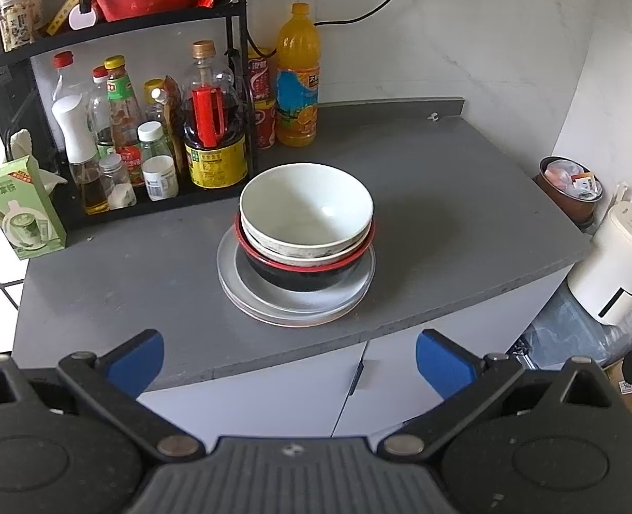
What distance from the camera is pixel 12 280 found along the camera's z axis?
839mm

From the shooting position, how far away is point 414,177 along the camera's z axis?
71.0cm

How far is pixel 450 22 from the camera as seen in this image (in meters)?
0.730

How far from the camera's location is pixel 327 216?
1.647ft

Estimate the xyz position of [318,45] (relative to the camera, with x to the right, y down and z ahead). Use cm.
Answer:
(0.9, -37.8, 61.8)

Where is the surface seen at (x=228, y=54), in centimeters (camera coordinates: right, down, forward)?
(-15.1, -35.6, 59.8)

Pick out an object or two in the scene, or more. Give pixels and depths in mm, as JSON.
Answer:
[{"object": "white bowl", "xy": [307, 203], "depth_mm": 504}, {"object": "orange juice bottle", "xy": [297, 76], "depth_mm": 639}, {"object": "green tissue box", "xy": [19, 211], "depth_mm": 447}, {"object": "black rack", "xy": [12, 51], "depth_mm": 353}]

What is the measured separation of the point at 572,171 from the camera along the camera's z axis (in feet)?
3.258

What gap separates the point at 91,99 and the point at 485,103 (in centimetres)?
97.0

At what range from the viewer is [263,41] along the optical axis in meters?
0.646

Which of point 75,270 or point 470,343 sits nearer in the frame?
point 75,270

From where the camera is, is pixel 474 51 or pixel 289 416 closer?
pixel 289 416

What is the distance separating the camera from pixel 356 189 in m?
0.464

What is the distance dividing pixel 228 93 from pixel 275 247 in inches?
11.22

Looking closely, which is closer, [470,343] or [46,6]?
[46,6]

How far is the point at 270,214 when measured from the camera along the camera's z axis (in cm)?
48.4

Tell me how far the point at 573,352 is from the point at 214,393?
871 mm

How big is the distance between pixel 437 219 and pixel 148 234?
1.561 ft
